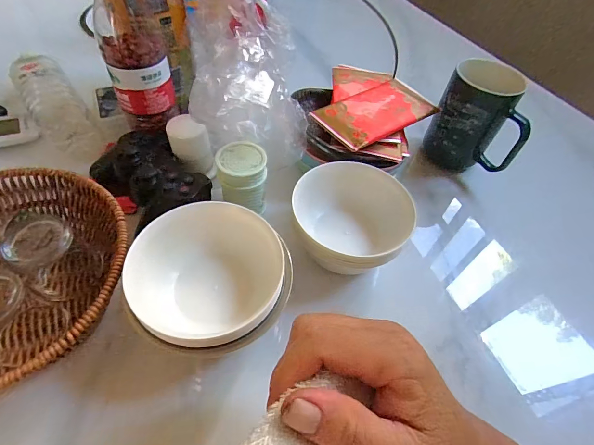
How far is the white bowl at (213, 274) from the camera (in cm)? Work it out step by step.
Opposite edges: (121, 274), (284, 274)
Real span ≈ 13.3 cm
Span in the image = 284 - 121 = 163 px
Focal length ≈ 330 px
Depth = focal length · real span / span in the image = 330 · 13.3 / 163 = 26.9 cm
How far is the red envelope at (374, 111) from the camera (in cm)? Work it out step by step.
Opposite edges: (311, 116), (437, 110)
Real span ≈ 14.7 cm
Span in the image = √((437 - 311)² + (116 - 110)²) = 126 px
Depth = focal length · real span / span in the image = 330 · 14.7 / 126 = 38.5 cm
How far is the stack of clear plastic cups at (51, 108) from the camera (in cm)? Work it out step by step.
Opposite edges: (21, 55), (91, 162)
Real span ≈ 16.0 cm
Span in the image = √((91 - 21)² + (162 - 55)²) = 128 px
Depth = focal length · real span / span in the image = 330 · 16.0 / 128 = 41.2 cm
